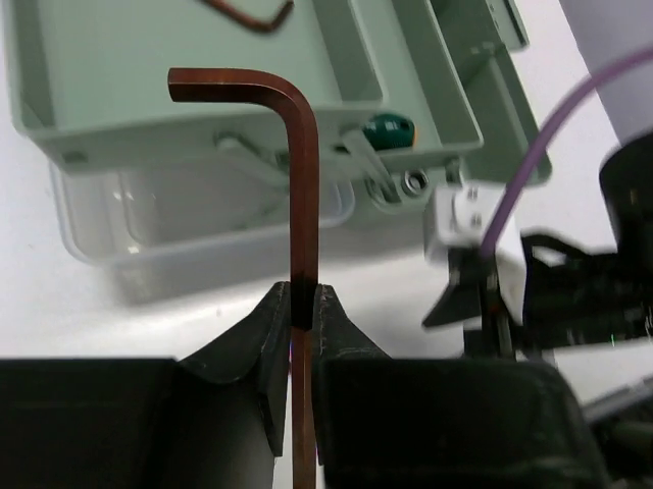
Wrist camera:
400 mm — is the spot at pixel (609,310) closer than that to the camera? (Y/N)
Y

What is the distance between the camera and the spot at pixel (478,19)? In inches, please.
17.8 in

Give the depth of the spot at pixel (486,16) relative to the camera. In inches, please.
17.4 in

